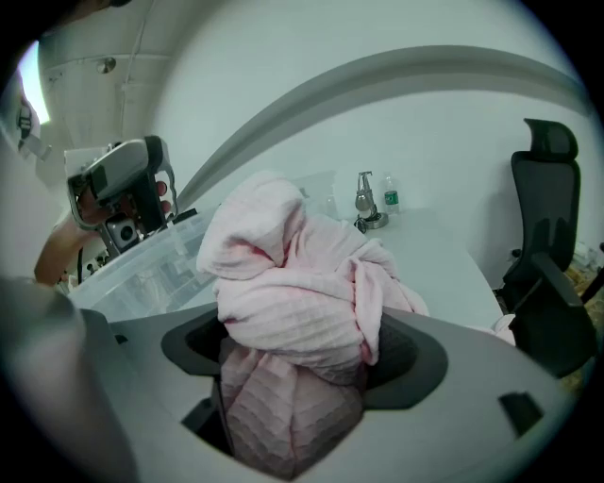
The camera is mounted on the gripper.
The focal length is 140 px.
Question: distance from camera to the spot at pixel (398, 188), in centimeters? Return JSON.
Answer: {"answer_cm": 61.1}

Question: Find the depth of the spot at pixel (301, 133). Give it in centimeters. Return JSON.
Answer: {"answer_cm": 70.6}

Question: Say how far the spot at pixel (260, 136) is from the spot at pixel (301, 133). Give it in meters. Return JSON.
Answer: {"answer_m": 0.306}

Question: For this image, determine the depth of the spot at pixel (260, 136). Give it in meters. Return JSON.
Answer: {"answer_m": 0.822}

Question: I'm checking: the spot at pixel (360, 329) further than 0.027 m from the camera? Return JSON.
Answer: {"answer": true}

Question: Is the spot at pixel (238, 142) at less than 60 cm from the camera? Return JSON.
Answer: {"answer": false}

